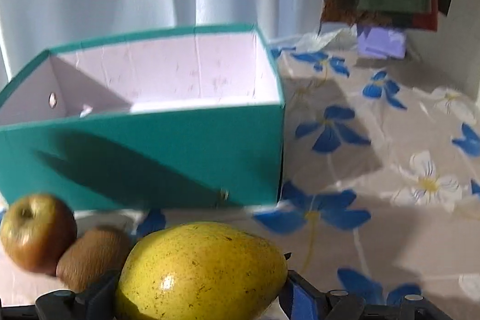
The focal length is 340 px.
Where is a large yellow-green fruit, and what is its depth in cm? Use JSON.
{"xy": [195, 286], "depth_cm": 10.2}
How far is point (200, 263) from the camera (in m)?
0.105
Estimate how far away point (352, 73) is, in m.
0.495
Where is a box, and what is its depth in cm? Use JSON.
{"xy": [173, 118], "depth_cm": 24.6}
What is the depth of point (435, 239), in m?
0.261
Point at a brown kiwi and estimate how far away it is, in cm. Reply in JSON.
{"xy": [104, 246], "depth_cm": 25.5}
